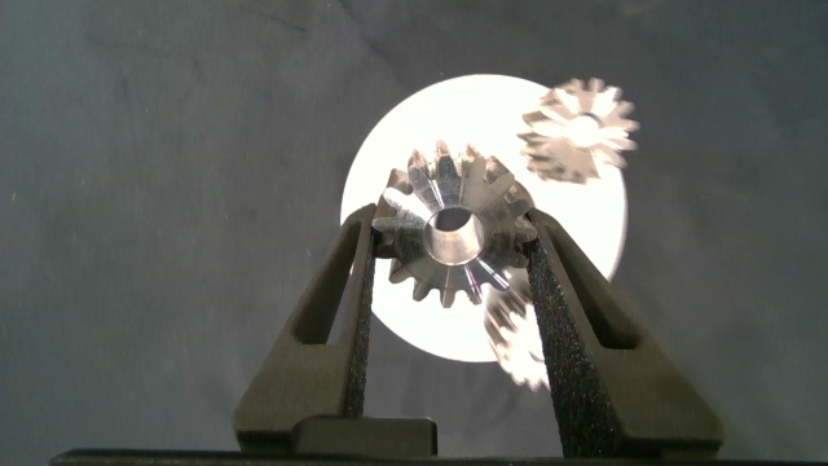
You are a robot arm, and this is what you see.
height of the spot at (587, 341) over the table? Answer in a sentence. Measured up from the table, the spot at (587, 341) is at 5.2 inches.
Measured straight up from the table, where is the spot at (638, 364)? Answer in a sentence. The spot at (638, 364) is 5.5 inches above the table.
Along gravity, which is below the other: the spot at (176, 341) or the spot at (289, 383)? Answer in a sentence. Of the spot at (176, 341) and the spot at (289, 383), the spot at (176, 341) is lower.
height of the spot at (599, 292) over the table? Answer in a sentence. Measured up from the table, the spot at (599, 292) is at 4.7 inches.
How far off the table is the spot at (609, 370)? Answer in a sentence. The spot at (609, 370) is 5.5 inches above the table.
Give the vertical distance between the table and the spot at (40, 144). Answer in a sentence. Relative to the table, the height of the spot at (40, 144) is 0.0 inches.
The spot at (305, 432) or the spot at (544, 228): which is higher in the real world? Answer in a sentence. Of the spot at (305, 432) and the spot at (544, 228), the spot at (305, 432) is higher.
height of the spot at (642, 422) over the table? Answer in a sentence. Measured up from the table, the spot at (642, 422) is at 5.8 inches.
